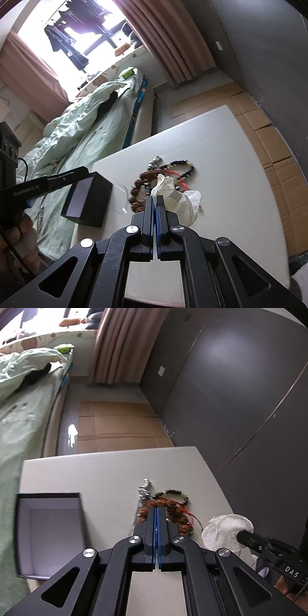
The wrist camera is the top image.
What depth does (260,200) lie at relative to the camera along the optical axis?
0.477ft

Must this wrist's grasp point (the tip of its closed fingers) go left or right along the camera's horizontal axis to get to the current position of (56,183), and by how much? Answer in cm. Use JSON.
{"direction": "left", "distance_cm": 11.2}

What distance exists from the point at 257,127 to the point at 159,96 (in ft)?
4.150

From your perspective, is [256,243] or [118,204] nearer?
[256,243]

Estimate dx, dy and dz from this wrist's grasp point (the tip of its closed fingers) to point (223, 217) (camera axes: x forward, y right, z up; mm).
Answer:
(38, 93, -38)

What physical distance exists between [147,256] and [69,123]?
4.529 feet

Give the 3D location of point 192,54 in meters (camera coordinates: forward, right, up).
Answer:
(1.273, 0.421, 1.073)

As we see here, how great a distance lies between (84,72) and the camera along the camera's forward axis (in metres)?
2.344

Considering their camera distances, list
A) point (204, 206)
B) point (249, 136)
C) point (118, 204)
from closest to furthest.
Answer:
point (204, 206) → point (118, 204) → point (249, 136)

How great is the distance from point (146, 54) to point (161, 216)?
176.0cm

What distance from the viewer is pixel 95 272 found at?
0.051 metres

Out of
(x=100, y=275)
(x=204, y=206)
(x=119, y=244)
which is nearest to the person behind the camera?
(x=100, y=275)

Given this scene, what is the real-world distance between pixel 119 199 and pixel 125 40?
2.627 m

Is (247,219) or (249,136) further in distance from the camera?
(249,136)

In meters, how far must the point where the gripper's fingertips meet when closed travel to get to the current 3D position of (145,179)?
0.134

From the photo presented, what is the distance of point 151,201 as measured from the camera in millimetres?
111

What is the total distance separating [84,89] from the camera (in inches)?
68.14

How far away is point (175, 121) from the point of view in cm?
118.5

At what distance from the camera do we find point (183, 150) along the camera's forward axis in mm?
285

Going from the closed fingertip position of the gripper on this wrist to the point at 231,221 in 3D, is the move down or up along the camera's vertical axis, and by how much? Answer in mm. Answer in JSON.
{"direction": "down", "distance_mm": 41}

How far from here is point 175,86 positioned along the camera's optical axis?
162.0 centimetres

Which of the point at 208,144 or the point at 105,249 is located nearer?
the point at 105,249

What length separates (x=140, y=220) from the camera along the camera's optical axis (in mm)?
89

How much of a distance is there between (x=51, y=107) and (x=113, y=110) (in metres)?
1.743

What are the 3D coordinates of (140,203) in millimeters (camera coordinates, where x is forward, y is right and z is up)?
(234, -23, -83)

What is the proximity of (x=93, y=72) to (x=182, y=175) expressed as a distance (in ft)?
7.580

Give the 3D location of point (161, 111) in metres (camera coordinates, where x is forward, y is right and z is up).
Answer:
(1.423, 0.070, 0.427)
